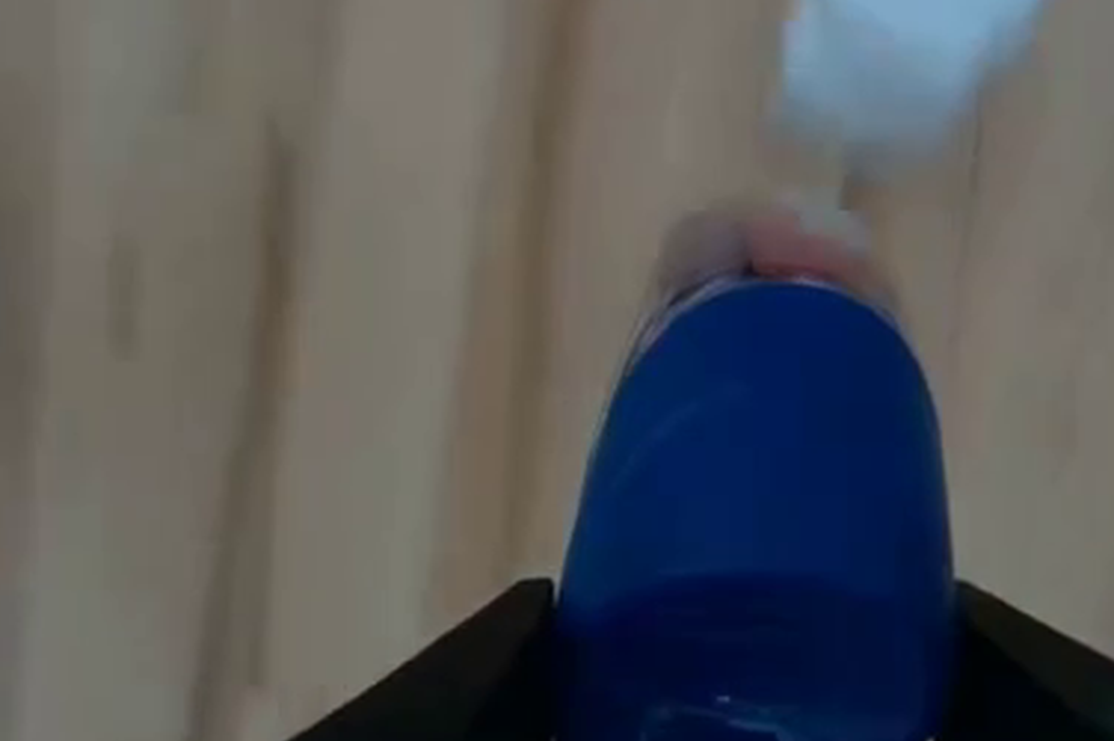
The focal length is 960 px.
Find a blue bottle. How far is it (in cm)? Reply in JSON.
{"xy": [745, 520], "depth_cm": 8.7}
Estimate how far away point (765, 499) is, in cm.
8.8
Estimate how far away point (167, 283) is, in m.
0.255
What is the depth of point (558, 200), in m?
0.248
